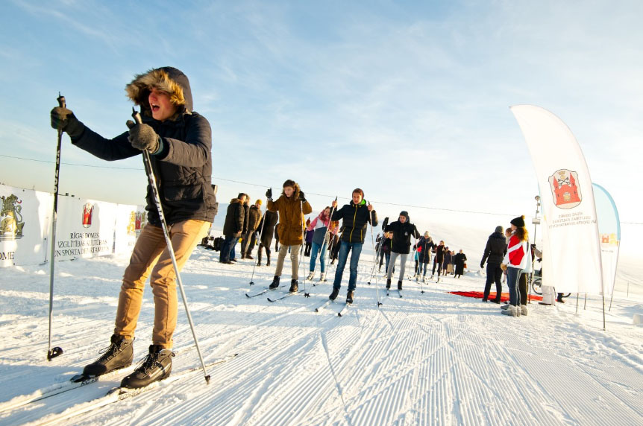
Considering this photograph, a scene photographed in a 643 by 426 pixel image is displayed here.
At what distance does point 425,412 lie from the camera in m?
2.17

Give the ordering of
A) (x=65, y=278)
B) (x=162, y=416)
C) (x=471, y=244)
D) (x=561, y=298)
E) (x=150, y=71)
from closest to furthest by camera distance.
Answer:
(x=162, y=416) < (x=150, y=71) < (x=65, y=278) < (x=561, y=298) < (x=471, y=244)

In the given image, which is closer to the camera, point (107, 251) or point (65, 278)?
point (65, 278)

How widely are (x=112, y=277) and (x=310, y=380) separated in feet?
18.0

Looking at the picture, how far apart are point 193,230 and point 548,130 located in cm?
679

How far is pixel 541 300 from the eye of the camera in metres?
9.49

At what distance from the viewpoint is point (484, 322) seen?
5410mm

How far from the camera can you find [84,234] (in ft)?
25.0

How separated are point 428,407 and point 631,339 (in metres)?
4.62

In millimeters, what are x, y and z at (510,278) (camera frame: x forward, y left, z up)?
(6516, -3690, -1288)

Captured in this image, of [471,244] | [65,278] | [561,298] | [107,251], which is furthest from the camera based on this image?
[471,244]

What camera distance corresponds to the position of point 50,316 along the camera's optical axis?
248cm

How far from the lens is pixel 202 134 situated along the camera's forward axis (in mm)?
2195

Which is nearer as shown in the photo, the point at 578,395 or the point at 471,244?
the point at 578,395

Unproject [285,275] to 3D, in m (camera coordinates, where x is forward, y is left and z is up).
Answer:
(9.07, 0.98, -1.69)

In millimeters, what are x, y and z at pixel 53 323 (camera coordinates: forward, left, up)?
(3406, 2735, -1130)

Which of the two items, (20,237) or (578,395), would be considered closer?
(578,395)

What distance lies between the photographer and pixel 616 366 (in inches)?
140

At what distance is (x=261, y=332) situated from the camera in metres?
3.65

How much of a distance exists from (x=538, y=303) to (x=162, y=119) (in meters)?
9.92

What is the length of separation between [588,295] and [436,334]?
52.2ft

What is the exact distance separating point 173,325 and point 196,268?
6.25 m

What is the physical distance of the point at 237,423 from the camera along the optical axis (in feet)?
6.04
